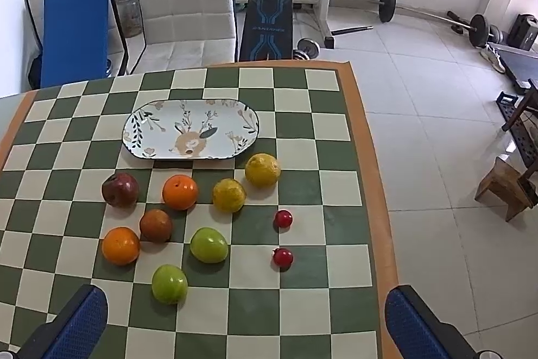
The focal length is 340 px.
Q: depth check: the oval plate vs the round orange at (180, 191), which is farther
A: oval plate
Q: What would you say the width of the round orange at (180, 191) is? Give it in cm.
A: 6.2
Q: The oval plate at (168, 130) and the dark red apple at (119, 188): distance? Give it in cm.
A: 18.5
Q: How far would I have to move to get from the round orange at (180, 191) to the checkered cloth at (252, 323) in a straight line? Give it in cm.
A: 24.6
